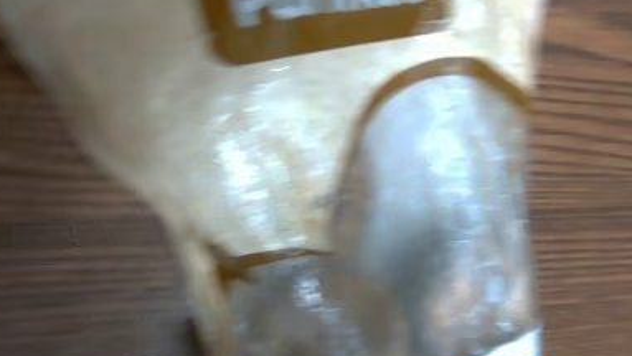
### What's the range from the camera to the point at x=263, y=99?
About 14.2 centimeters.

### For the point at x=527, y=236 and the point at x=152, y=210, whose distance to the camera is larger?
The point at x=527, y=236.

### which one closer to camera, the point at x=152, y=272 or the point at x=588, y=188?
The point at x=152, y=272.

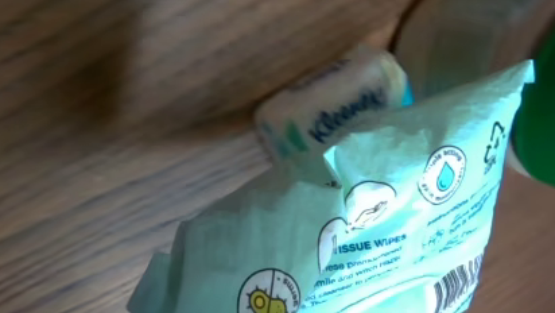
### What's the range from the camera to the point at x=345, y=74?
About 16.1 centimeters.

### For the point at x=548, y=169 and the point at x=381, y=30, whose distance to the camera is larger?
The point at x=381, y=30.

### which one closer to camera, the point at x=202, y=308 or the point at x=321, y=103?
The point at x=202, y=308.

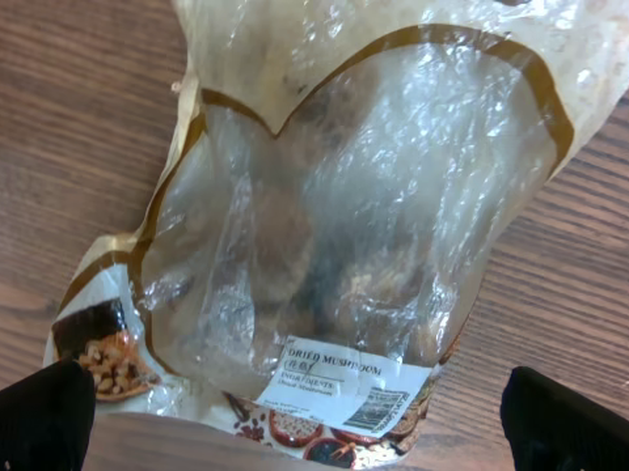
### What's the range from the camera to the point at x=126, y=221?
About 16.3 centimeters.

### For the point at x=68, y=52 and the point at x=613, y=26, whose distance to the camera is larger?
The point at x=68, y=52.

